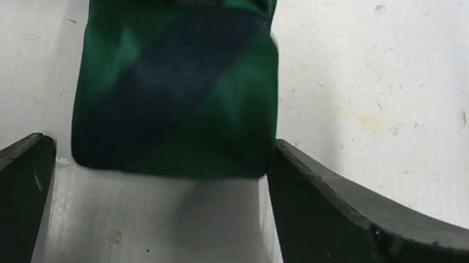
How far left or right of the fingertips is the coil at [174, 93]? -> right 0.6 cm
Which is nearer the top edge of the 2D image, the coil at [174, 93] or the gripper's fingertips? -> the coil at [174, 93]
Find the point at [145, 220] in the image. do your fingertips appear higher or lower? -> higher
